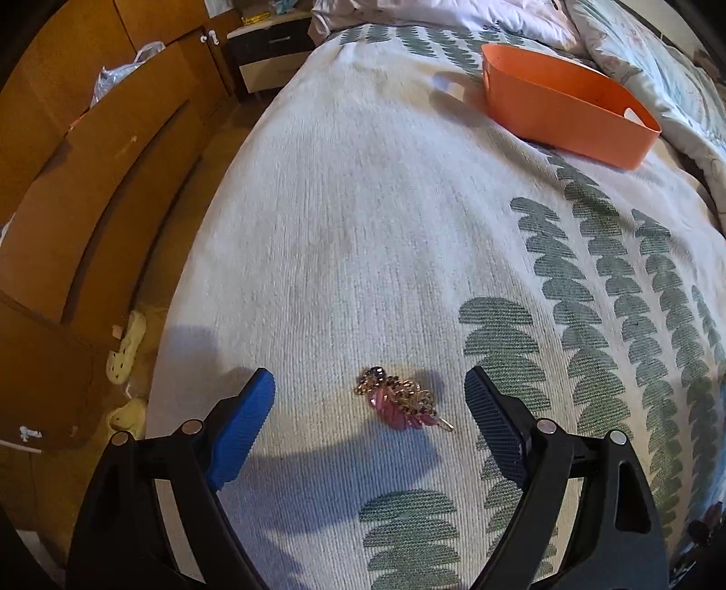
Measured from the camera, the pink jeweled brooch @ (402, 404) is 119 mm away.
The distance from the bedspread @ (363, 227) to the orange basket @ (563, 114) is 205 mm.
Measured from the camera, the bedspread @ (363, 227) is 161 mm away.
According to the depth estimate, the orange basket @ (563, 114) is 155 mm from the camera.
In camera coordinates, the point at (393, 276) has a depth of 148 mm.
